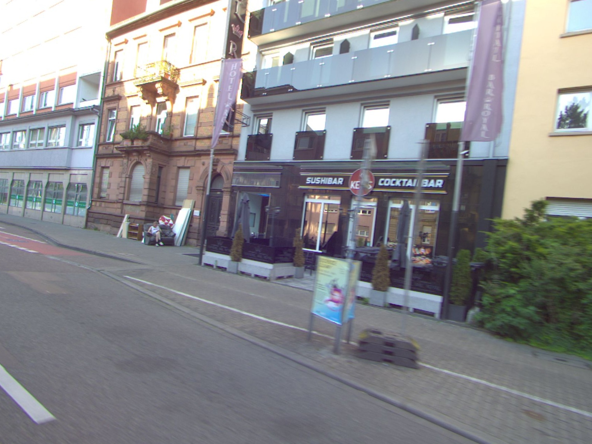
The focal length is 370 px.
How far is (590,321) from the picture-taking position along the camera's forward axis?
685 cm

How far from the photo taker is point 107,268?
32.3ft

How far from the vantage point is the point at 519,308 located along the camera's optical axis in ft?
23.8

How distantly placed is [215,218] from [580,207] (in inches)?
570

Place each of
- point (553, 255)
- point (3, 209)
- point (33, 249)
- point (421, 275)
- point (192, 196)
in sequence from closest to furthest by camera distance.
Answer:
point (553, 255) → point (421, 275) → point (33, 249) → point (192, 196) → point (3, 209)

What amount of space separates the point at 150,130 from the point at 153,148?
9.79ft

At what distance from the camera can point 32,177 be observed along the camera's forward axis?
29651mm

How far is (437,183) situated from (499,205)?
75.7 inches

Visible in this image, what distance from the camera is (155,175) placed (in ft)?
64.7

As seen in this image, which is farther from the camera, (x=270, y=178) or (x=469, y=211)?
(x=270, y=178)

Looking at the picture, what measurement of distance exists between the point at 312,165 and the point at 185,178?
27.1ft

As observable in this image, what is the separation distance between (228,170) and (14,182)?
2619cm

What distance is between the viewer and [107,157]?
938 inches

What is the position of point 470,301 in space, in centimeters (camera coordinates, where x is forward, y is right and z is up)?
(844, 397, -174)

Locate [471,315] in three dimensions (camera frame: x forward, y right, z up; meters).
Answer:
(7.94, 3.76, -1.94)

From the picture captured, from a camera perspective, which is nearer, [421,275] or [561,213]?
[421,275]

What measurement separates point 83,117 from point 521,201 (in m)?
27.1

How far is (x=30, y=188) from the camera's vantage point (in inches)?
1181

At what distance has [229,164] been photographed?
1770 cm

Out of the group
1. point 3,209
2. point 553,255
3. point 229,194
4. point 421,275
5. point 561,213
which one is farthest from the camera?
point 3,209

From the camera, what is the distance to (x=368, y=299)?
9.12 meters

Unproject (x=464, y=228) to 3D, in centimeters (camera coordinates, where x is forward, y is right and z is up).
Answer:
(1205, 544, -22)

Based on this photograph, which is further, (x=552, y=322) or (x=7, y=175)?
(x=7, y=175)
